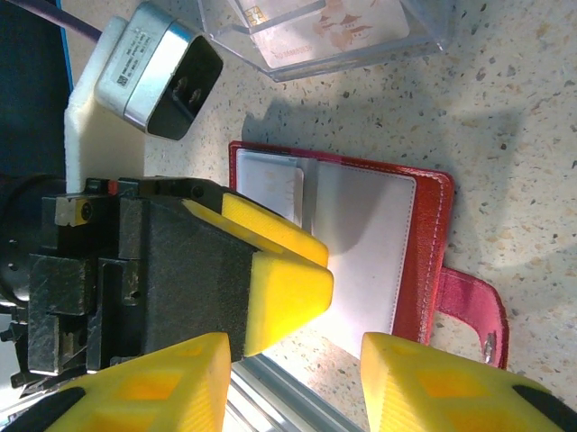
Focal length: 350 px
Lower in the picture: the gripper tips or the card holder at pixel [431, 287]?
The gripper tips are lower in the picture.

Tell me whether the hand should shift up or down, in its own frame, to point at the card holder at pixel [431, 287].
In gripper coordinates, the vertical direction toward the card holder at pixel [431, 287] is down.

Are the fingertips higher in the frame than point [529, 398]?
Yes.

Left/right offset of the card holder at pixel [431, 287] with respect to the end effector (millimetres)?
It's 59 mm right.

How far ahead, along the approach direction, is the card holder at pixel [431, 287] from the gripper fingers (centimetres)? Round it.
The card holder at pixel [431, 287] is 5 cm ahead.

